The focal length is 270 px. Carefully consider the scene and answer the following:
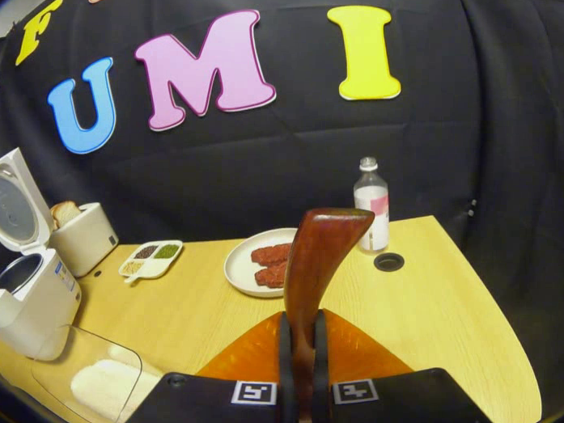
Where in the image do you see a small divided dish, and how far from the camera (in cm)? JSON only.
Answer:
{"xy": [151, 259], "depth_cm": 58.2}

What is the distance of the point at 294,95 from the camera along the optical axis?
1.829 feet

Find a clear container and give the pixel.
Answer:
(94, 382)

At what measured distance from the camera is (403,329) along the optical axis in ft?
0.923

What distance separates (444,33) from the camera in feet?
1.422

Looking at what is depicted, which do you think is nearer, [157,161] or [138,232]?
[157,161]

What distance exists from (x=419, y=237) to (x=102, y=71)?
973 millimetres

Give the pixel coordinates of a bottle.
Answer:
(372, 204)

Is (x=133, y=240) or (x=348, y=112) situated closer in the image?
(x=348, y=112)

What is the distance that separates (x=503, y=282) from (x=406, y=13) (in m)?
0.930

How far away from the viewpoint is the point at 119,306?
1.431ft

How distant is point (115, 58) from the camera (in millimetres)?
509

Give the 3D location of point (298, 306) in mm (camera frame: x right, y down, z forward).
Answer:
(7, 49, 112)

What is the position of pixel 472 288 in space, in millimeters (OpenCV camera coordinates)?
(279, 137, 296)

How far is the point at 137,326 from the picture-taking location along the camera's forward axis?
0.380m

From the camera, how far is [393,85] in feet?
1.722

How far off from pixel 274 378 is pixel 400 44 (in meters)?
0.729

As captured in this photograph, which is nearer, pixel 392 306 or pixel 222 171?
pixel 392 306

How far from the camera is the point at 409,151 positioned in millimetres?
603

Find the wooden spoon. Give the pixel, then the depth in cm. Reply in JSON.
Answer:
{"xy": [315, 255], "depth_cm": 10.3}

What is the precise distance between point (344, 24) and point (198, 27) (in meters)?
0.368

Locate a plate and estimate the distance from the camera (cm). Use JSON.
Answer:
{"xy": [243, 273], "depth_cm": 47.8}
